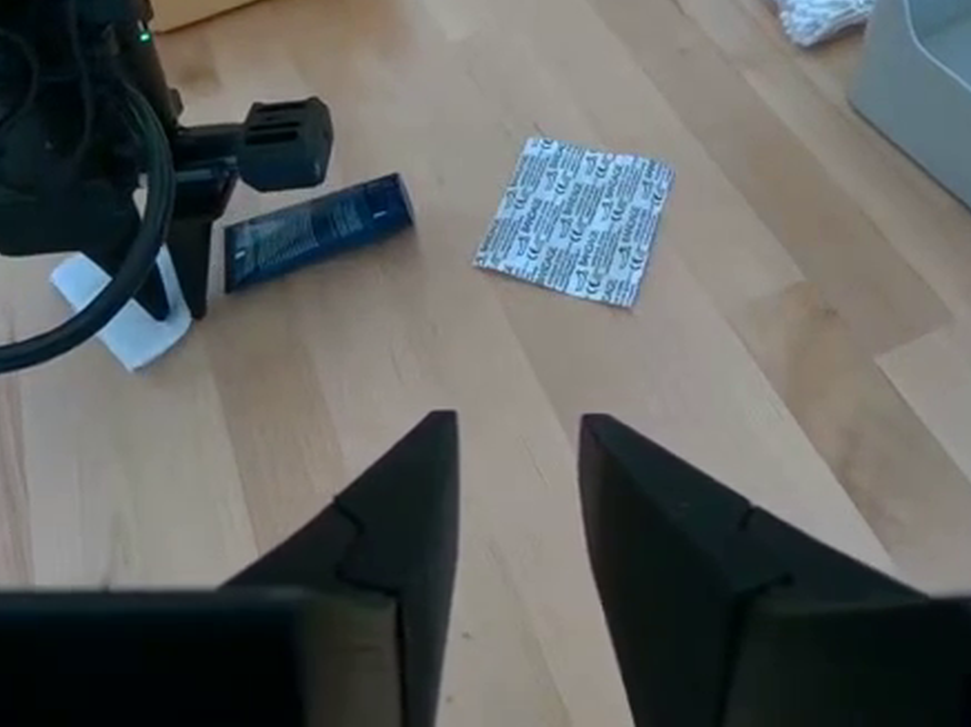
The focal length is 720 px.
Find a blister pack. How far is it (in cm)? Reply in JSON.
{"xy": [578, 225], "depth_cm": 37.1}
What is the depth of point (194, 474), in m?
0.324
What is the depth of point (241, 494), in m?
0.317
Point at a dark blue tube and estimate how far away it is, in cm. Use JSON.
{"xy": [314, 227], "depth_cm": 36.6}
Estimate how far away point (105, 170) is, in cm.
26.2
